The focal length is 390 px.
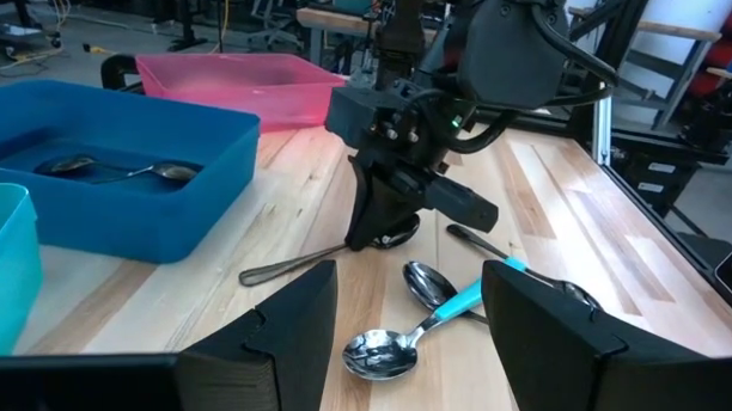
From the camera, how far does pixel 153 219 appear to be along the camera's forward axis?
0.897 feet

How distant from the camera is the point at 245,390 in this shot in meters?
0.048

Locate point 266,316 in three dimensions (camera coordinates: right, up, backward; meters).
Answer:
(-0.018, -0.020, -0.071)

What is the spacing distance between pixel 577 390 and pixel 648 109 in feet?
14.438

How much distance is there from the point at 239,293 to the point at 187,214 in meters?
0.069

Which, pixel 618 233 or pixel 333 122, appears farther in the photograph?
pixel 618 233

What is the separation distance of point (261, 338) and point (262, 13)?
16.589 feet

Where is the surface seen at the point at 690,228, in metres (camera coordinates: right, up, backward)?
(2.090, -0.150, -2.416)

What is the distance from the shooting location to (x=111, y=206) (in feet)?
0.881

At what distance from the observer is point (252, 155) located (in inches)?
15.85

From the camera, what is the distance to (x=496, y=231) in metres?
0.401

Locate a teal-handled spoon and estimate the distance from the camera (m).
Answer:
(421, 327), 0.266 m

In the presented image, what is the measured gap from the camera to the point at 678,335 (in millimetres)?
299

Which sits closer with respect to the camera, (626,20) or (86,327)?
(86,327)

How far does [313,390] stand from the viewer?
0.081m

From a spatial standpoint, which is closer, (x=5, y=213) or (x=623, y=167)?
(x=5, y=213)

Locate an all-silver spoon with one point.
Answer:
[329, 252]

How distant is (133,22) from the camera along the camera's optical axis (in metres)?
4.446

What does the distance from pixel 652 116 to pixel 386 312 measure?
426.8 cm
